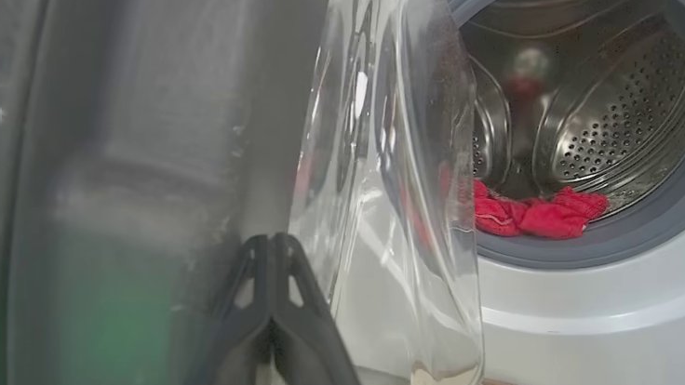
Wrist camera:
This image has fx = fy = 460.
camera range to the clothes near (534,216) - 573 mm
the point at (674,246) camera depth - 506 mm
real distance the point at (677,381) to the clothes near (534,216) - 237 mm
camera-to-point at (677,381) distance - 545 mm
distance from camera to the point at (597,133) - 790 mm
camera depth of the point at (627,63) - 739 mm
